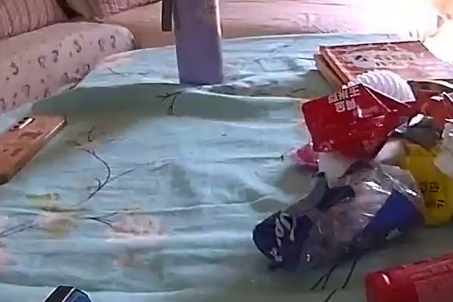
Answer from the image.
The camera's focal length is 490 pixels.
**Question:** Right or left: which direction should I push the red packet seen at 351,124 to widen its gap from the photo's centre line?
**Answer:** right

**Question:** Does dragging the red packet seen at 351,124 leftward take it away from the middle of the image?
**Answer:** no

